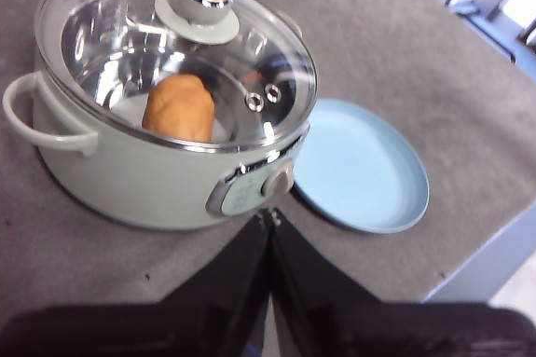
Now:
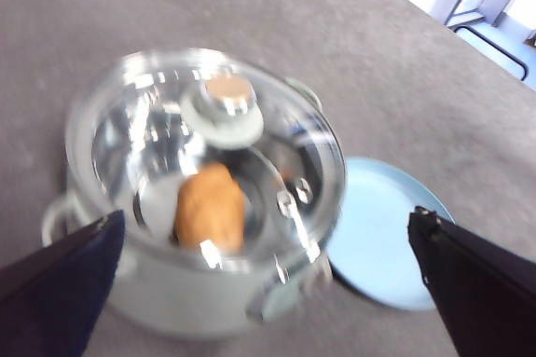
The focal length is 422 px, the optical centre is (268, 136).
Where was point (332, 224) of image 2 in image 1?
[299, 136]
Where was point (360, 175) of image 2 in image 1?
[335, 116]
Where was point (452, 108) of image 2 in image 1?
[434, 71]
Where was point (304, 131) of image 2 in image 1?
[280, 51]
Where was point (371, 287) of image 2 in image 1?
[335, 214]
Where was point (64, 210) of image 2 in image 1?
[28, 82]
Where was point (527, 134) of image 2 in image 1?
[504, 103]
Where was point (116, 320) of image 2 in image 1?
[77, 214]
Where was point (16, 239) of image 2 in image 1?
out of view
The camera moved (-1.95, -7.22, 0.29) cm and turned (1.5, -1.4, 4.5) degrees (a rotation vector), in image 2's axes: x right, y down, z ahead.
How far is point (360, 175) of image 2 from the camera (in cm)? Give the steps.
Match in image 1: (335, 116)
Lens distortion: small
Corrected for the turn = (335, 116) rotated by (-1.5, 1.4, -4.5) degrees = (344, 121)
Disparity in y = 121 - 175 = -54 px
Pixels from centre = 121 - 136 = -15 px
Depth = (focal length · move down - pixels from centre · move ahead) / disparity = (422 · (-7.22) - (-15) · 0.29) / (-54) = (-3046.84 - (-4.35)) / (-54) = -3042.49 / (-54) = 56.3 cm
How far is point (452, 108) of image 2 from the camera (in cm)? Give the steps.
Match in image 1: (434, 71)
Lens distortion: small
Corrected for the turn = (434, 71) rotated by (-1.5, 1.4, -4.5) degrees = (440, 68)
Disparity in y = 68 - 108 = -40 px
Pixels from centre = 68 - 136 = -68 px
Depth = (focal length · move down - pixels from centre · move ahead) / disparity = (422 · (-7.22) - (-68) · 0.29) / (-40) = (-3046.84 - (-19.72)) / (-40) = -3027.12 / (-40) = 75.7 cm
